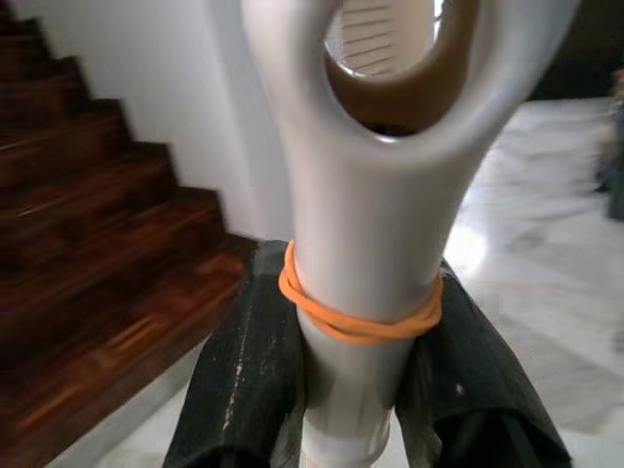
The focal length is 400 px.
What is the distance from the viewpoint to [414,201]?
0.06m

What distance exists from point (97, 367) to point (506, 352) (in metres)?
1.02

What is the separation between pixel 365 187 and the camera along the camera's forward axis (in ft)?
0.19

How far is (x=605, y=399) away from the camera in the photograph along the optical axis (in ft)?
2.76

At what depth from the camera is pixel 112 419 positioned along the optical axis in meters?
0.88

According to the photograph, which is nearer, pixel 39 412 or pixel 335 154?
pixel 335 154

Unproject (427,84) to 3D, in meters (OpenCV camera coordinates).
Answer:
(0.018, -0.023, 0.062)

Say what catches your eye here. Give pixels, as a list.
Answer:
- broom handle [362,244]
- orange rubber band [355,317]

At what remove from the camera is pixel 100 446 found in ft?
2.85

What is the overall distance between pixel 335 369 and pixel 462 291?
27 mm

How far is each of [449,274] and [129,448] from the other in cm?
103.6

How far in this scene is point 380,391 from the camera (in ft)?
0.23

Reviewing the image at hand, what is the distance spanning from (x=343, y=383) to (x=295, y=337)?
12 millimetres

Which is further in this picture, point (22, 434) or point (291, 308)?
point (22, 434)

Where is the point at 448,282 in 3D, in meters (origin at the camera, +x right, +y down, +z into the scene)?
(0.024, 0.009, 0.072)

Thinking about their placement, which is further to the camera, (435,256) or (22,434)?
(22,434)

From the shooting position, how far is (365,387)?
0.221 feet

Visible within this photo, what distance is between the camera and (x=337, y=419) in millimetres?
76
